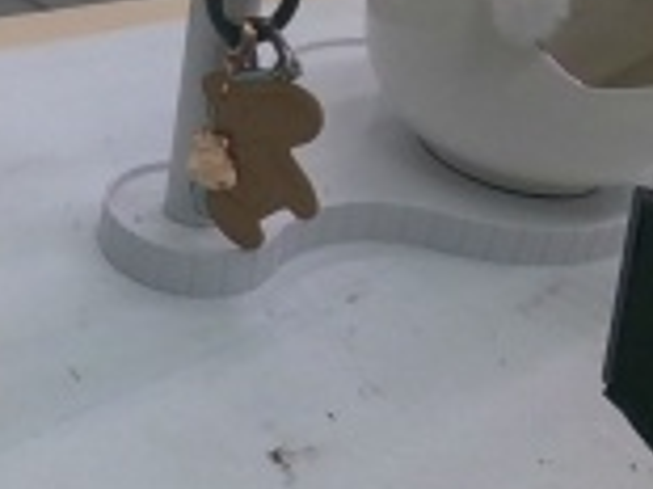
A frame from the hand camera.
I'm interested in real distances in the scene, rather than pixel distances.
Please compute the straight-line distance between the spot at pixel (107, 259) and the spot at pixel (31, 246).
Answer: I'd say 24 millimetres.
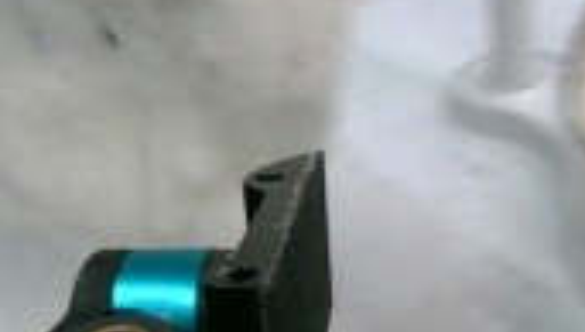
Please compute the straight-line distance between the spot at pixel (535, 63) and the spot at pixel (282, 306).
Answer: I'd say 278 millimetres.
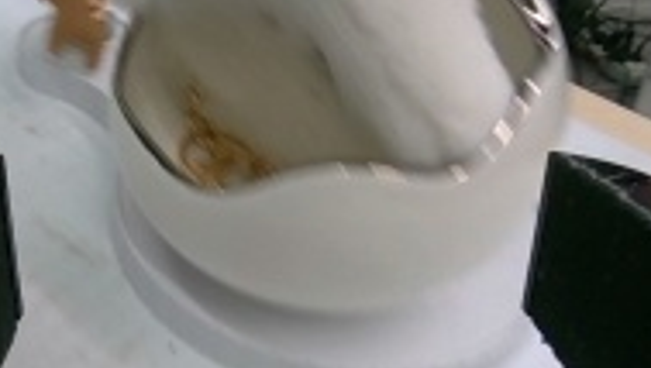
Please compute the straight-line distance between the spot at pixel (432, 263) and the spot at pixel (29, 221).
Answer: I'd say 148 millimetres.
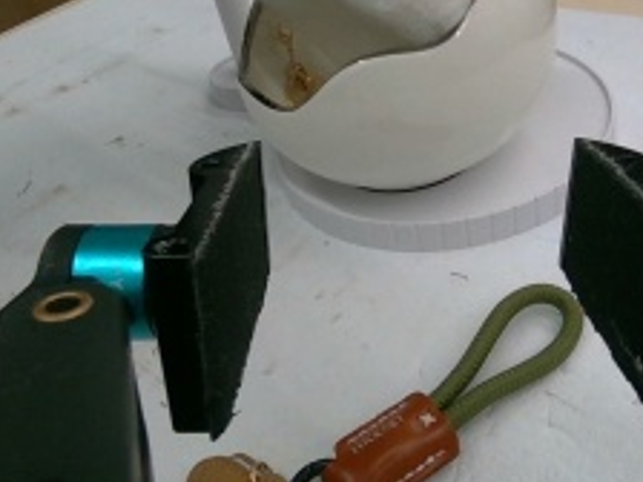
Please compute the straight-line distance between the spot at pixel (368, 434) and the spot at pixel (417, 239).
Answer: I'd say 96 millimetres.
